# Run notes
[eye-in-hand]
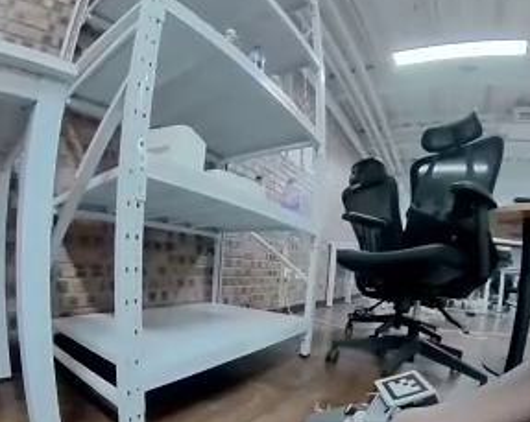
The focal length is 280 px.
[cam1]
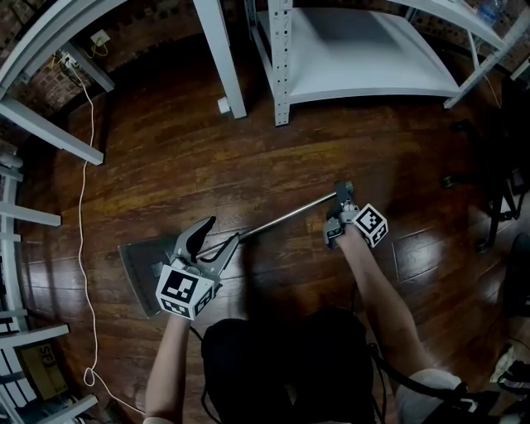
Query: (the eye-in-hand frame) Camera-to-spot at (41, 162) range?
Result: I'd estimate 39.8 centimeters.
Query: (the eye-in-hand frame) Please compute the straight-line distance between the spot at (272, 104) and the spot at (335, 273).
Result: I get 284.0 centimeters.
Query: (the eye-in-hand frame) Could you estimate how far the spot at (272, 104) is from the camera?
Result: 107.3 centimeters from the camera.
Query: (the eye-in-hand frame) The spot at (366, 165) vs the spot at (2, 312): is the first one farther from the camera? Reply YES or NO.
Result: YES.
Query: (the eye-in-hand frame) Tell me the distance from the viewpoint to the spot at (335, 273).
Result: Roughly 351.0 centimeters from the viewpoint.
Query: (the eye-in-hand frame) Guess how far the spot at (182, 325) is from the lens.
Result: Around 87.4 centimeters.
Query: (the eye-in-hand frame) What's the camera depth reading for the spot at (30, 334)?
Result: I'd estimate 33.1 centimeters.
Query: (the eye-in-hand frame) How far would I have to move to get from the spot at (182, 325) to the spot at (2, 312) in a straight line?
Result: It's about 60.4 centimeters.
